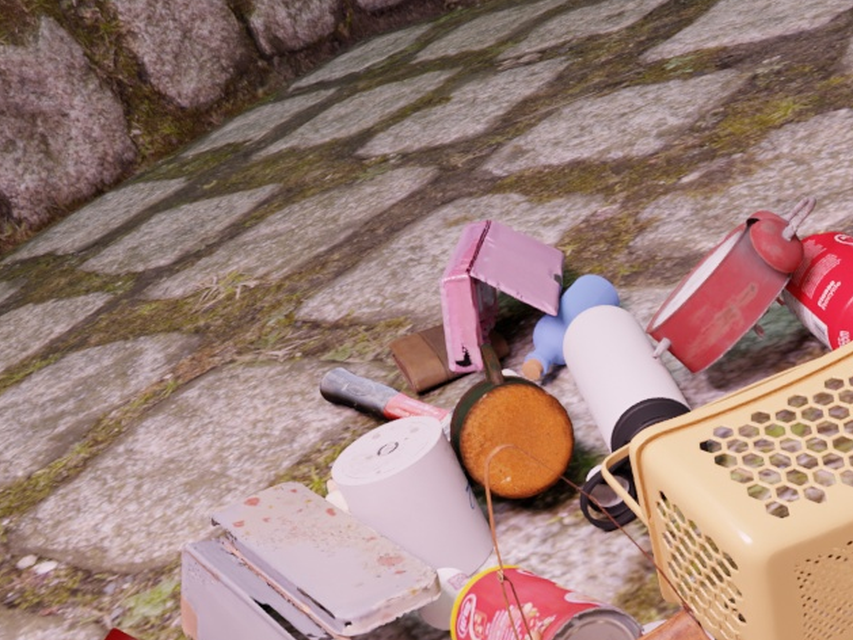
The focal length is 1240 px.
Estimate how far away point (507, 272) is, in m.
1.097
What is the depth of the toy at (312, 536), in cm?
90.8
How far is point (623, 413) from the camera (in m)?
0.896
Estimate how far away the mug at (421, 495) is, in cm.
89.3
